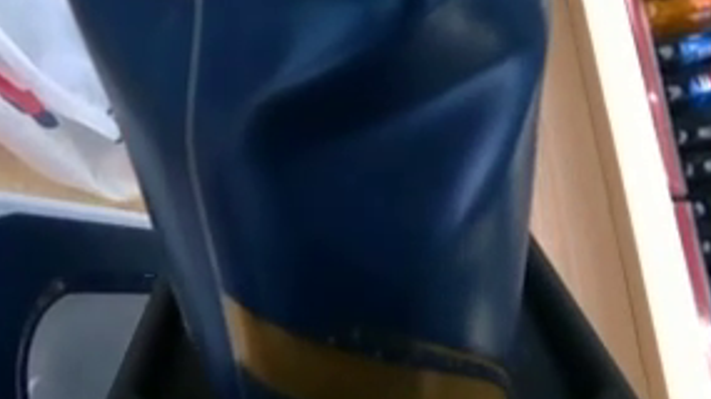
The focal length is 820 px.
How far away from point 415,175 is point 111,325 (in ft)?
0.283

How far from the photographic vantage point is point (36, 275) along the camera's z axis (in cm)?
11.2

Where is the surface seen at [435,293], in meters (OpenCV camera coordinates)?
(0.005, 0.007, 0.058)

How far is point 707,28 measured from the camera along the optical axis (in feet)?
6.311

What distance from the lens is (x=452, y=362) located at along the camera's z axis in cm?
6.2

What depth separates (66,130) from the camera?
198mm

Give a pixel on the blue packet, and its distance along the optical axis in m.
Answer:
(323, 73), 0.050 m

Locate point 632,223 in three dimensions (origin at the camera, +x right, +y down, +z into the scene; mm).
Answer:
(124, 11, 381)

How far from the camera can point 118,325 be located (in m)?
0.127

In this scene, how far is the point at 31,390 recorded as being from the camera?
0.353 ft

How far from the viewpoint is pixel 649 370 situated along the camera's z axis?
385 mm

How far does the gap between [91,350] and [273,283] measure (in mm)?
74

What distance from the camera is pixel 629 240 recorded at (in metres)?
0.386
